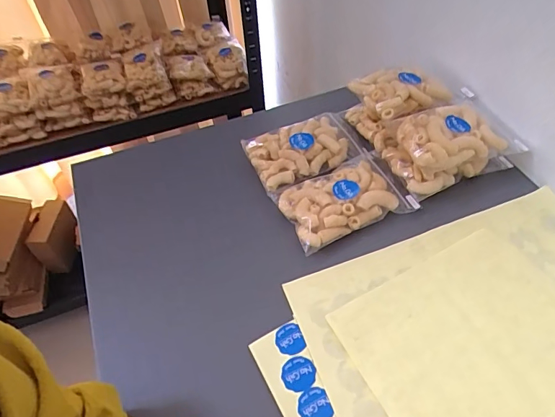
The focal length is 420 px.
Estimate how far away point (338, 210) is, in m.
0.447
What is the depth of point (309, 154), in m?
0.494
